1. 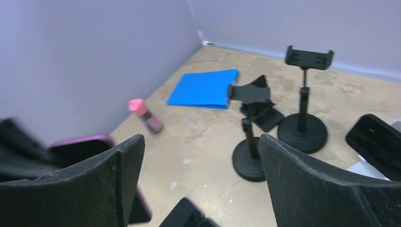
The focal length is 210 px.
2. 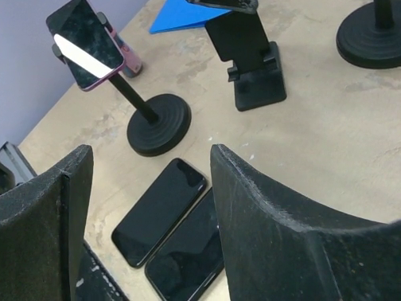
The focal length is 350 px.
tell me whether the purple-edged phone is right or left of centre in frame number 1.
Left.

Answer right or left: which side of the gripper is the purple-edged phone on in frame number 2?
Left.

